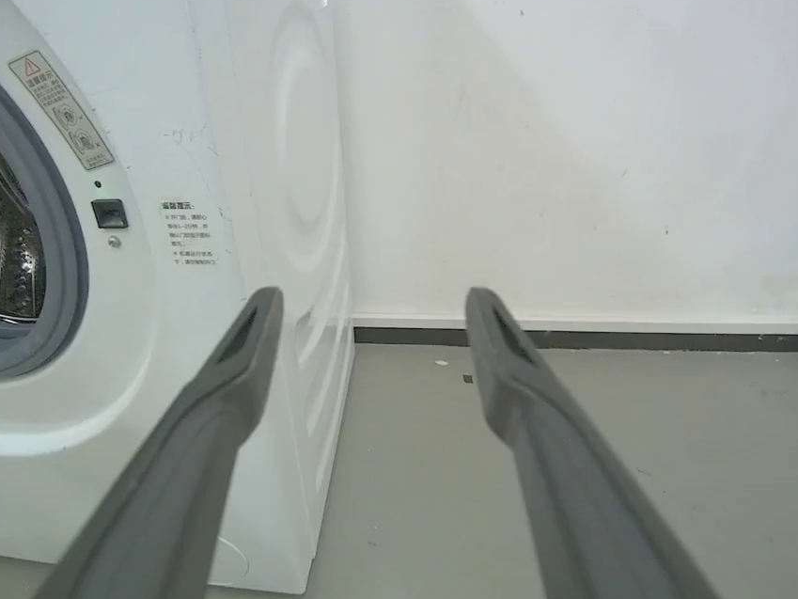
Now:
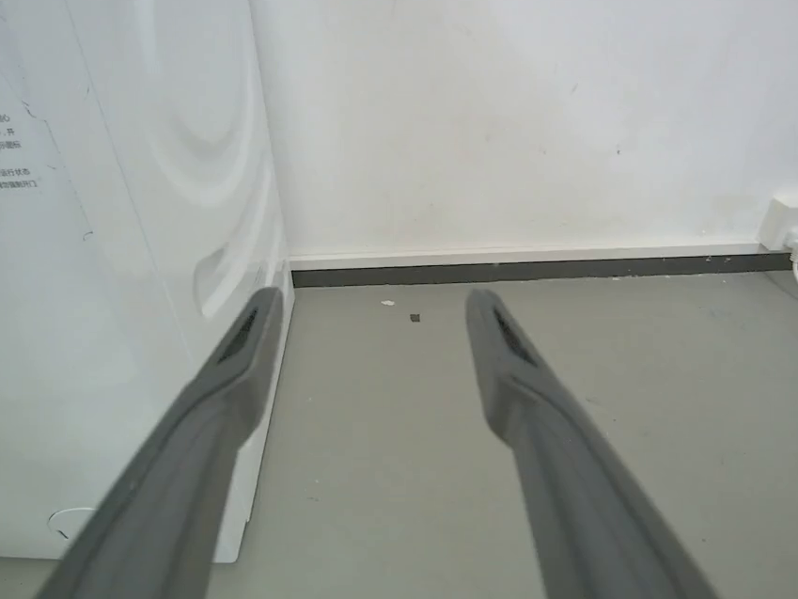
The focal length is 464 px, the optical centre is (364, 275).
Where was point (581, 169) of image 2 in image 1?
[630, 247]
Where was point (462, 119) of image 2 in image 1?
[518, 200]
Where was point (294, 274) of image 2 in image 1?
[357, 330]
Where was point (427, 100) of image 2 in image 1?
[486, 182]
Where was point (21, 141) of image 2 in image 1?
[211, 233]
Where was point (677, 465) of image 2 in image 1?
[726, 539]
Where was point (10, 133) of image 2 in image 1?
[205, 227]
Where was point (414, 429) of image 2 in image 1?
[466, 485]
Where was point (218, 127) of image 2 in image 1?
[315, 207]
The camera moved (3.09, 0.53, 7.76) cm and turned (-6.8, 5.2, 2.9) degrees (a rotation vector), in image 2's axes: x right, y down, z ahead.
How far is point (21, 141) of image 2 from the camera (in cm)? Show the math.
Same point in image 1: (211, 233)
Lens distortion: small
Without the rotation = (211, 233) rotated by (6.8, -5.2, -2.9) degrees = (156, 183)
Parallax in x = 156 - 21 = 135 px
Pixels from centre = 156 - 364 = -208 px
Depth = (focal length * move right - pixels from centre * move ahead) / parallax = (464 * 3.09 - (-208) * 7.76) / 135 = (1433.76 - (-1614.08)) / 135 = 3047.84 / 135 = 22.6 cm
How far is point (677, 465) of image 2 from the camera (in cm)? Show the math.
Same point in image 1: (726, 539)
Lens distortion: too large to triangulate
Estimated depth: about 56.7 cm
